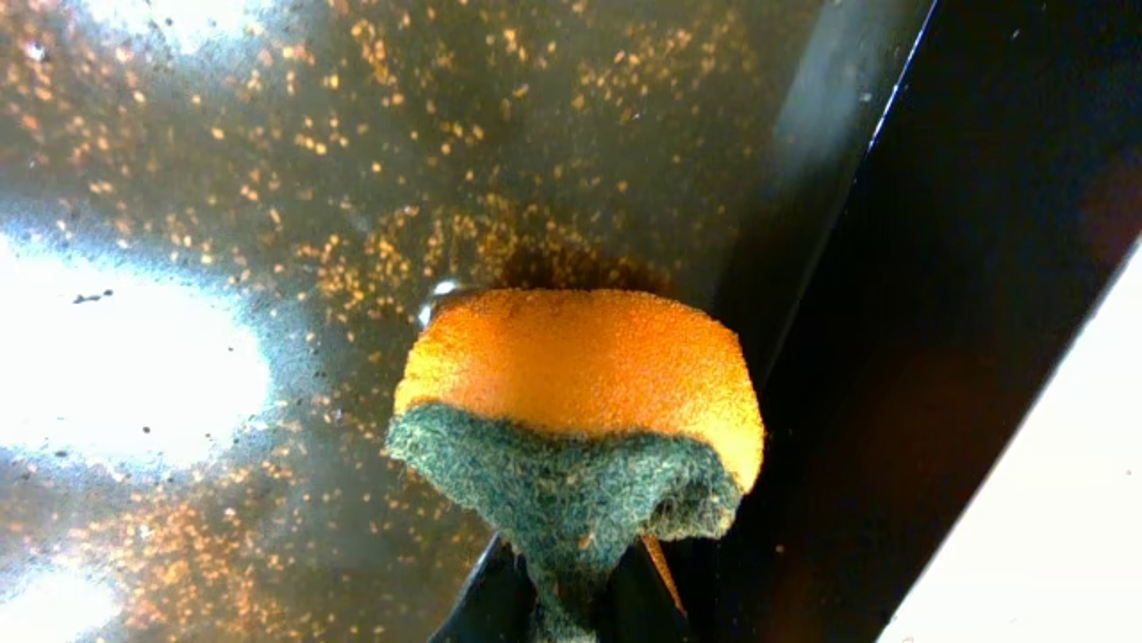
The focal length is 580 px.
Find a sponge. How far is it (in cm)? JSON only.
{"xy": [577, 418], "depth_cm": 7.3}
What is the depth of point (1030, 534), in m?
0.153
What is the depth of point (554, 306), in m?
0.084
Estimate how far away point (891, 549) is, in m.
0.083
